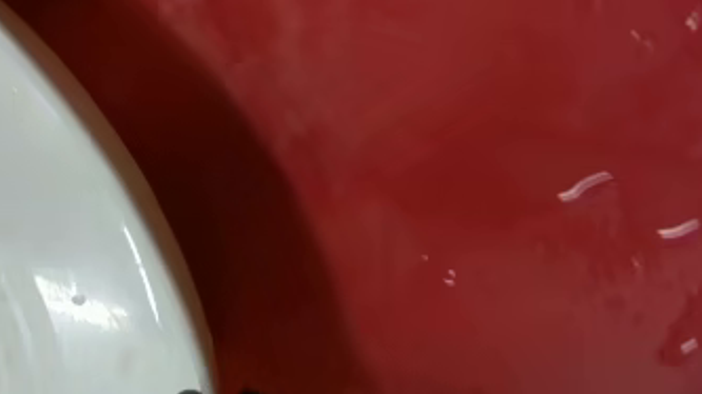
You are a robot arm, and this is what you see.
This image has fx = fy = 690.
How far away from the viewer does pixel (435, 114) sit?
That's 9.1 cm.
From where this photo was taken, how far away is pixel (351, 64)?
The depth is 9.0 cm.
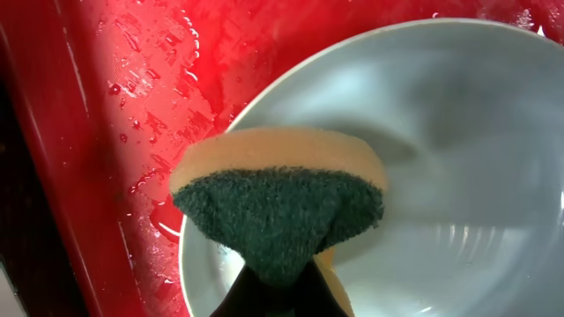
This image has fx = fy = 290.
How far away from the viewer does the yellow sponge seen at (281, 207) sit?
That's 6.8 cm.
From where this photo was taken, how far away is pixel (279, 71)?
The depth is 10.9 cm.
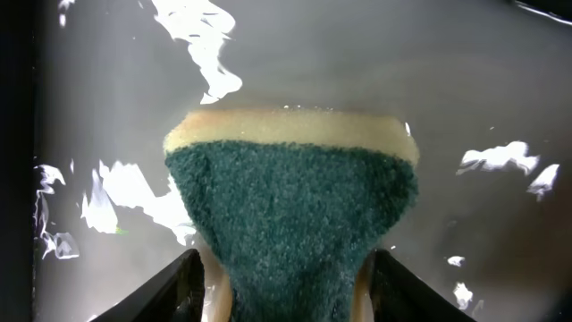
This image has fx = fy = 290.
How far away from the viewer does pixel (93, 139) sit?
That's 8.6 cm.
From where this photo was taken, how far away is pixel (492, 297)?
The depth is 9.6 cm.
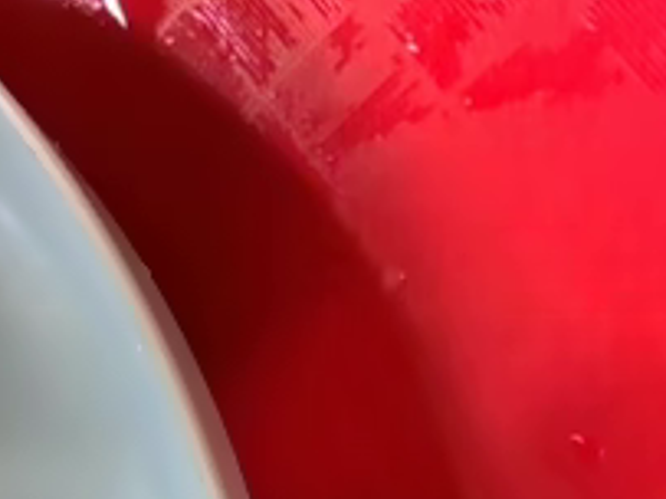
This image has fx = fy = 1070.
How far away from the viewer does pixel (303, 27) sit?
That's 10.0 cm.
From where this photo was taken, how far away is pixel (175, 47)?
The depth is 10.5 cm.
